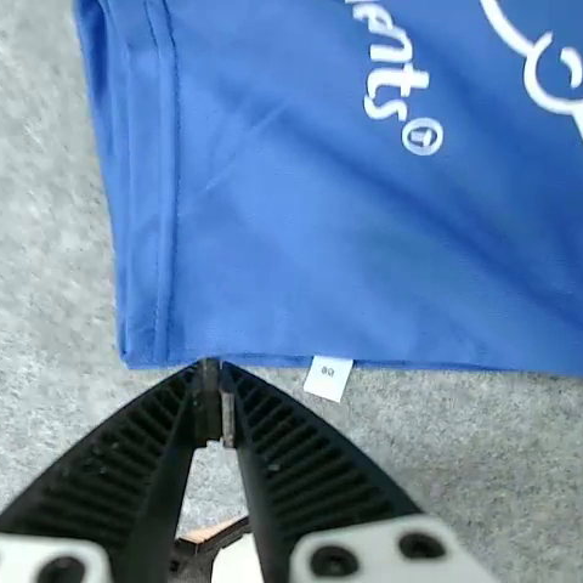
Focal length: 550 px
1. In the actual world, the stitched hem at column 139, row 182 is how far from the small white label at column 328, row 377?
roughly 4.0 inches
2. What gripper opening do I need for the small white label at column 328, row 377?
roughly 0.6 inches
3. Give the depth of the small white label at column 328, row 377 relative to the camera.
roughly 8.4 inches
